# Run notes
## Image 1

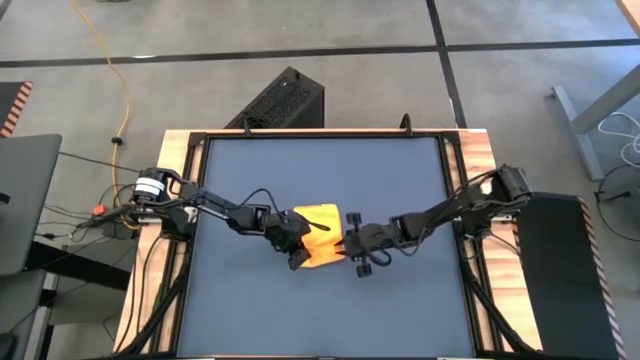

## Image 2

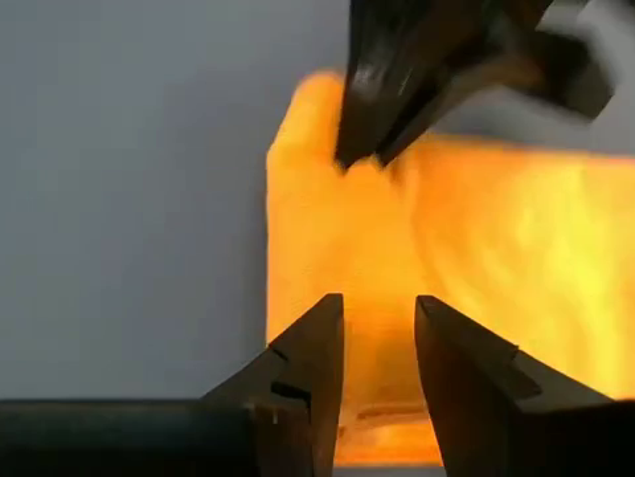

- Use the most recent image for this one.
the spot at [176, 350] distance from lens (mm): 163
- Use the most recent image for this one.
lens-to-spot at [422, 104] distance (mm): 162
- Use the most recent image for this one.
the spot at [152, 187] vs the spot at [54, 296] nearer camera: spot at [54, 296]
